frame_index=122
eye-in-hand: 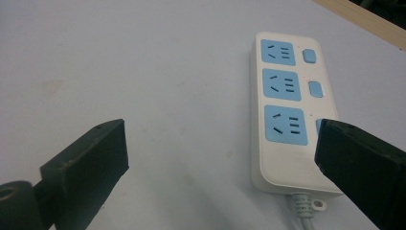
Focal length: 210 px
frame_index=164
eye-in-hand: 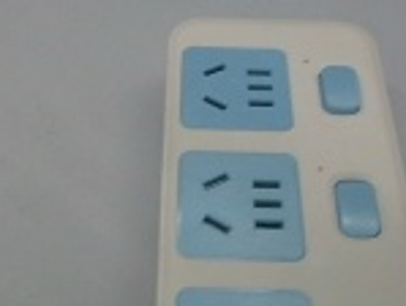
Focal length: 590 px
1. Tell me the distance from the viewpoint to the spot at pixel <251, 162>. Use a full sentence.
The picture puts the spot at pixel <251, 162> at a depth of 17.4 cm.
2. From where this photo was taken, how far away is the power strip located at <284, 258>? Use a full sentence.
The distance from the camera to the power strip located at <284, 258> is 15.7 cm.
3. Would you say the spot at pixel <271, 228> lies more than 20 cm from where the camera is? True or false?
False
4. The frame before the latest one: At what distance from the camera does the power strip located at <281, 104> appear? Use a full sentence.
From the lens, the power strip located at <281, 104> is about 18.2 cm away.
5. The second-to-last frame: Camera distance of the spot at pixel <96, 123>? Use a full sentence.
The z-distance from the camera to the spot at pixel <96, 123> is 19.4 cm.
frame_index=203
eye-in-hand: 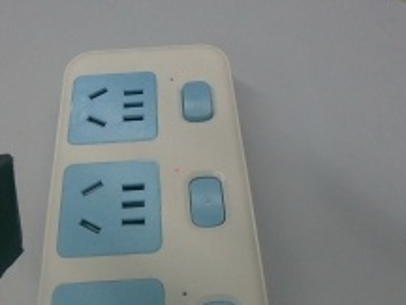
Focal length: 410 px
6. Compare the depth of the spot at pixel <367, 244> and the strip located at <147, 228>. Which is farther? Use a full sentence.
As for the spot at pixel <367, 244> and the strip located at <147, 228>, the farther away is the spot at pixel <367, 244>.
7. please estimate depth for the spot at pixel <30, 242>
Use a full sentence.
In camera coordinates, the spot at pixel <30, 242> has a depth of 16.1 cm.
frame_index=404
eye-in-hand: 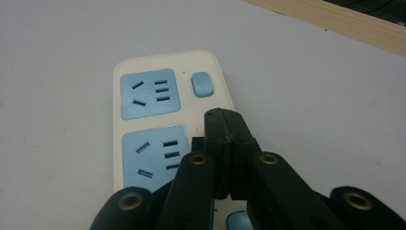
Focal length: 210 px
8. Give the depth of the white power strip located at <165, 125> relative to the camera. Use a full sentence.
The range from the camera to the white power strip located at <165, 125> is 11.7 cm.
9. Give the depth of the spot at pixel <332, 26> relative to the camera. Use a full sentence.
The camera is separated from the spot at pixel <332, 26> by 22.3 cm.
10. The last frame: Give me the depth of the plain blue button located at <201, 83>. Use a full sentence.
Looking through the camera, the plain blue button located at <201, 83> is about 13.1 cm away.
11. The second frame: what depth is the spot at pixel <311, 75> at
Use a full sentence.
The distance from the camera to the spot at pixel <311, 75> is 19.5 cm.
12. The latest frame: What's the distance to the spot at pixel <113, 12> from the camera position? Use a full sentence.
The camera is separated from the spot at pixel <113, 12> by 21.5 cm.
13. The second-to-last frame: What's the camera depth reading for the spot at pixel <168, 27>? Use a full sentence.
Seen from the camera, the spot at pixel <168, 27> lies at a depth of 22.6 cm.
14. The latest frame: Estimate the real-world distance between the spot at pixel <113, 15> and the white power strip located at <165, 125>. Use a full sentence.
The straight-line distance between the spot at pixel <113, 15> and the white power strip located at <165, 125> is 16.2 cm.
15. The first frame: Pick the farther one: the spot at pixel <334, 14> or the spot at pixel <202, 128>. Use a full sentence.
Of the pair the spot at pixel <334, 14> and the spot at pixel <202, 128>, the one farther out is the spot at pixel <334, 14>.
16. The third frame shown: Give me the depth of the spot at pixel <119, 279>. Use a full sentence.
The spot at pixel <119, 279> sits 12.6 cm from the camera.
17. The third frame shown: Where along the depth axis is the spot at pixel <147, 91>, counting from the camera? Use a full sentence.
The distance from the camera to the spot at pixel <147, 91> is 16.4 cm.
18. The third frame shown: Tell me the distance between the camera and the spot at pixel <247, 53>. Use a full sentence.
Measured from the camera, the spot at pixel <247, 53> is 21.7 cm away.
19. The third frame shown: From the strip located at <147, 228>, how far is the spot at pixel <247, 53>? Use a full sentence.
A straight line from the strip located at <147, 228> to the spot at pixel <247, 53> would be 12.1 cm long.
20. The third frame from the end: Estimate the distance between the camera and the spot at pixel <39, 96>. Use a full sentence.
The depth at the spot at pixel <39, 96> is 22.3 cm.
